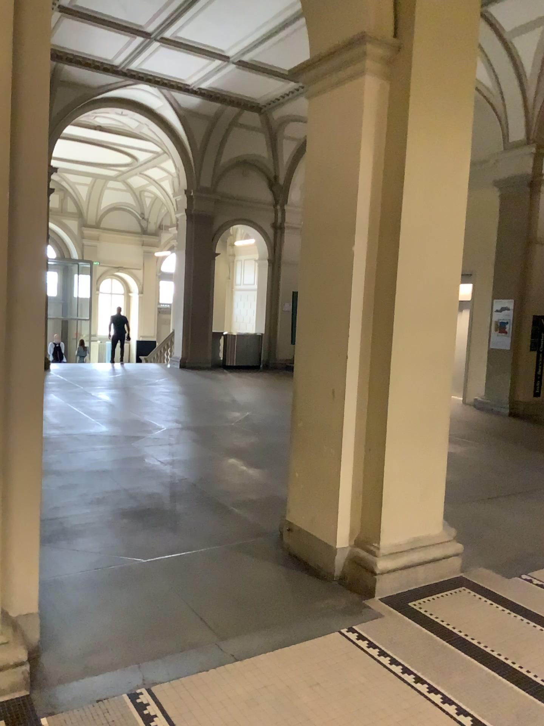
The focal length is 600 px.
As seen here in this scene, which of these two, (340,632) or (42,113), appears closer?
(42,113)

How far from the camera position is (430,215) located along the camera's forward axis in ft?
11.9

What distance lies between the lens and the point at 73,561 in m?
3.78

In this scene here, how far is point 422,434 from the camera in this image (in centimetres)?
372

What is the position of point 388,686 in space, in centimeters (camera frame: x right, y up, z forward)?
(52, -146, 265)

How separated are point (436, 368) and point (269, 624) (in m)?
1.76

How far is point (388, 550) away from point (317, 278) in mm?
1744

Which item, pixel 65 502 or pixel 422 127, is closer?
pixel 422 127

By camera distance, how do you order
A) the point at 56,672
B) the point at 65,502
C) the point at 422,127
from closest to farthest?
1. the point at 56,672
2. the point at 422,127
3. the point at 65,502

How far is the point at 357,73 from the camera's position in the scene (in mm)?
3590

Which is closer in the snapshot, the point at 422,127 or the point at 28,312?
the point at 28,312

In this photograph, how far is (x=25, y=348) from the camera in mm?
2654

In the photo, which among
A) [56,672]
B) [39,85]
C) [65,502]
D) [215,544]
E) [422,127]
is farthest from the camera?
[65,502]

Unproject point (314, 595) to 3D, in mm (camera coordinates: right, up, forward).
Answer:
(253, -1392, 3488)

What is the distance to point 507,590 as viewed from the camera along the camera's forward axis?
3.65m

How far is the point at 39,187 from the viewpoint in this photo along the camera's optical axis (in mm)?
2607

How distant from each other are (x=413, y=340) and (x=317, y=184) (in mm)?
1182

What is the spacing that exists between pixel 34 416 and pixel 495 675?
242 cm

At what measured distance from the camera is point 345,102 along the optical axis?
367 centimetres

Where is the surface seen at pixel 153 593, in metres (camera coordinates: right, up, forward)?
(-0.67, -1.36, 3.44)

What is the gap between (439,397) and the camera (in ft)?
12.2

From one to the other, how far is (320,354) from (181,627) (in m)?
1.78

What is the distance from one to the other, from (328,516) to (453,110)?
2611 mm
